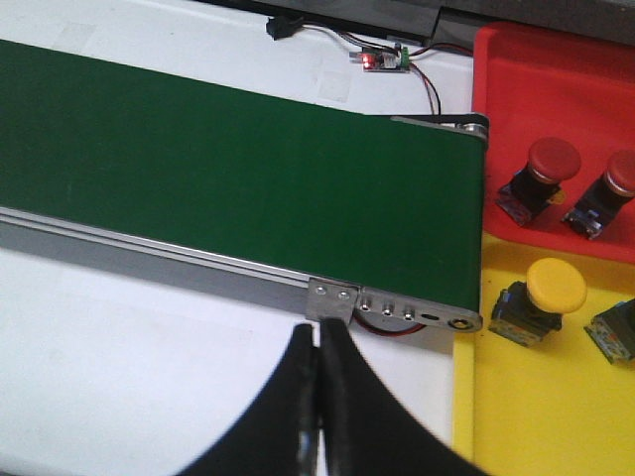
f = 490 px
Which is at less depth: the red tray at (546,83) or the yellow-capped push button at (557,287)?
yellow-capped push button

How wide does the red-capped push button at (554,159) measure, in centimeters?
3.8

Could you estimate how far the yellow tray at (543,409) is from the camera, in centimeters?
34.8

